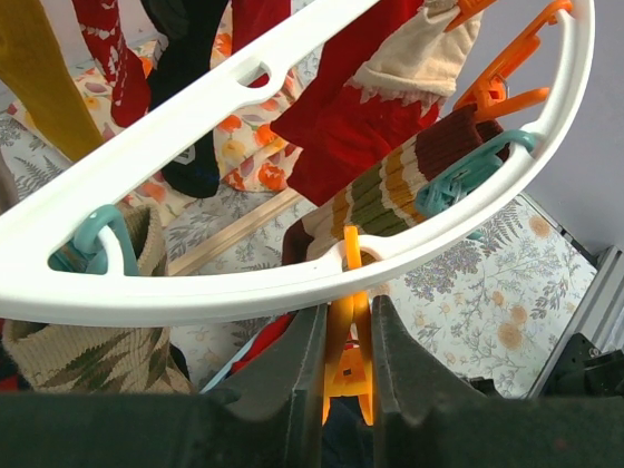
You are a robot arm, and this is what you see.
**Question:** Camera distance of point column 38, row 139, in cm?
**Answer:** 58.8cm

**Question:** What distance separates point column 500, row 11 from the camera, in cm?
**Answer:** 69.0cm

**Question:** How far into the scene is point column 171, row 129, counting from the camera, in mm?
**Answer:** 130mm

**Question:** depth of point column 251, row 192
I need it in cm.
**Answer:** 63.9cm

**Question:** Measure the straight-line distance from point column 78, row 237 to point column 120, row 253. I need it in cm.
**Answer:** 1.0cm

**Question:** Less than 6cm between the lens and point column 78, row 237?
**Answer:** No

